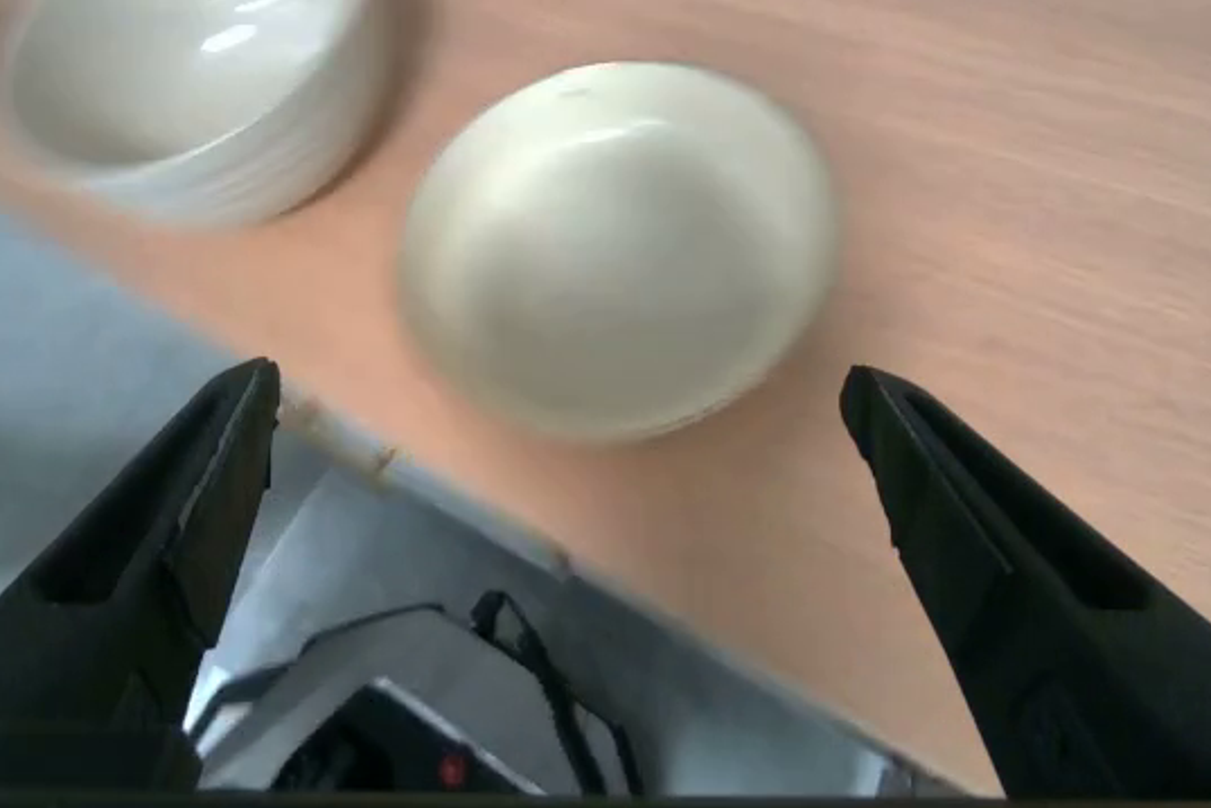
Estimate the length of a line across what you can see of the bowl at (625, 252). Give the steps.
True span ≈ 15.8 cm
Edge pixels: (400, 252), (835, 252)
Span in pixels = 835 - 400 = 435 px
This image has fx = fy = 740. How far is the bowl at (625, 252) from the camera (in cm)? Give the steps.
Depth = focal length · true span / span in pixels = 740 · 15.8 / 435 = 26.9 cm
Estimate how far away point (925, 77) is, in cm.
29.1
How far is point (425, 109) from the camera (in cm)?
33.4
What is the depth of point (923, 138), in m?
0.28
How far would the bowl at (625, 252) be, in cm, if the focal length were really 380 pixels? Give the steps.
Depth = focal length · true span / span in pixels = 380 · 15.8 / 435 = 13.8 cm
